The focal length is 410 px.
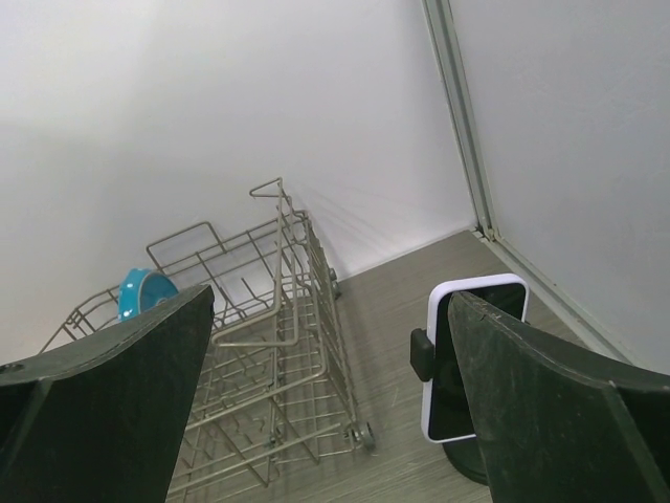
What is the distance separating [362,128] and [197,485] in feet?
1.948

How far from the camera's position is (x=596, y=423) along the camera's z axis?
66 mm

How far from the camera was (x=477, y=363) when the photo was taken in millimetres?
119

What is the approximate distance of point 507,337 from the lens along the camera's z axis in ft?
0.324

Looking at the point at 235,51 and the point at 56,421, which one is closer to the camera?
the point at 56,421

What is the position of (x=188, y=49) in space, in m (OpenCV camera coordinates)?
(-0.228, -0.311, 0.629)

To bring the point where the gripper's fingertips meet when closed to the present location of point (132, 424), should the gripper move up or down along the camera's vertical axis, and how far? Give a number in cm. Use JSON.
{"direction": "down", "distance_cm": 2.1}

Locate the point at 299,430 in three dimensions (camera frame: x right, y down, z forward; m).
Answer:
(-0.048, 0.235, 0.536)

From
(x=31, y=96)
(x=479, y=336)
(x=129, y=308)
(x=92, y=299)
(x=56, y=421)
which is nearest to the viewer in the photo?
(x=56, y=421)

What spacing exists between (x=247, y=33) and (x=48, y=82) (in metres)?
0.317

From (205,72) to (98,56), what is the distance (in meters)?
0.158

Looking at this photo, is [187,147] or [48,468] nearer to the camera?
[48,468]

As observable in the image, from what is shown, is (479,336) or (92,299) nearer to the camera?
(479,336)

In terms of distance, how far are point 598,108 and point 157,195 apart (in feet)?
2.172

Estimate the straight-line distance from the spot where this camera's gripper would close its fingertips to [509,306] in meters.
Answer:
0.196

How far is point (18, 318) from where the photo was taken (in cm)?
79.9

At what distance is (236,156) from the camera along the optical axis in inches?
28.03

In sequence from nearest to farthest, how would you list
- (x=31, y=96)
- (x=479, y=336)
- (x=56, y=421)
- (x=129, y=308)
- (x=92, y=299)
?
(x=56, y=421) < (x=479, y=336) < (x=129, y=308) < (x=31, y=96) < (x=92, y=299)

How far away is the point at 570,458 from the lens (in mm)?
73

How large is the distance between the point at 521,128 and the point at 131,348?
1.882 ft

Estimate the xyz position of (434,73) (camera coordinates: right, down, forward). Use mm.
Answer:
(166, -298, 687)

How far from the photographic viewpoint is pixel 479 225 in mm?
809

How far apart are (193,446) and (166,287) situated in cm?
25.6

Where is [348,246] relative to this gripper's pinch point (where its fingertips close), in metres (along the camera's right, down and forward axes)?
(0.025, -0.027, 0.666)

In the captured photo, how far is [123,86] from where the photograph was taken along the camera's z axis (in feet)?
2.104

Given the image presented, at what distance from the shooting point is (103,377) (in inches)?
3.15

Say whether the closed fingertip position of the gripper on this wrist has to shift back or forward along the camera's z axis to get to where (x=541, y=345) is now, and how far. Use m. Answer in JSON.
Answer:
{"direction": "back", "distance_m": 0.058}
